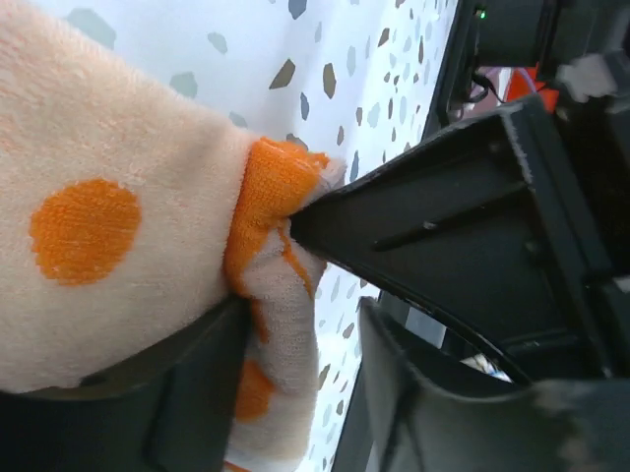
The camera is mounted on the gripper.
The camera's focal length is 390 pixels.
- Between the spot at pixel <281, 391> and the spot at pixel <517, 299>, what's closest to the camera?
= spot at pixel <517, 299>
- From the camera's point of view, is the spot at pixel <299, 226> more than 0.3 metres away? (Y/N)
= N.
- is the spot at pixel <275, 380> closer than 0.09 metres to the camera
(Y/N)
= N.
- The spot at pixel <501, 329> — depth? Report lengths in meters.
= 0.102
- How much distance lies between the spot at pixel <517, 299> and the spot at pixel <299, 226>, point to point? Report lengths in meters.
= 0.071
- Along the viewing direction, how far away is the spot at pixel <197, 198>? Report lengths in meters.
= 0.111
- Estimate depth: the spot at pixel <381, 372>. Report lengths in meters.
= 0.094
